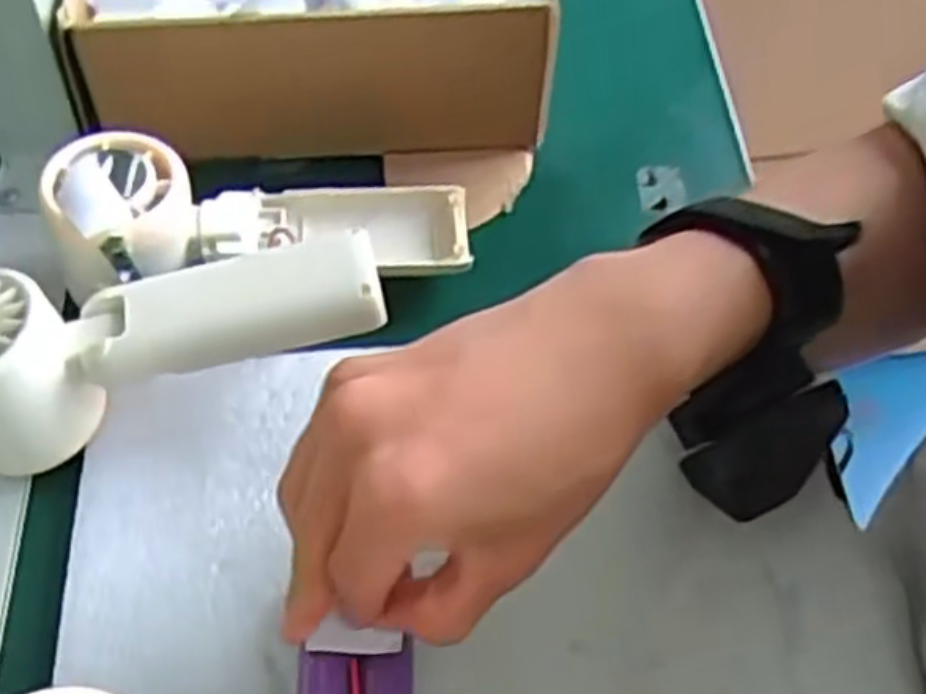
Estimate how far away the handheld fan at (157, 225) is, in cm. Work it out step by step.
Opposite edges: (46, 223), (463, 190)
Actual size ≈ 16.7 cm
Apparent size = √((463 − 46)² + (223 − 190)²) = 418 px
Focal length ≈ 1030 px
Distance from the camera = focal length × actual size ÷ apparent size = 1030 × 16.7 ÷ 418 = 41.2 cm
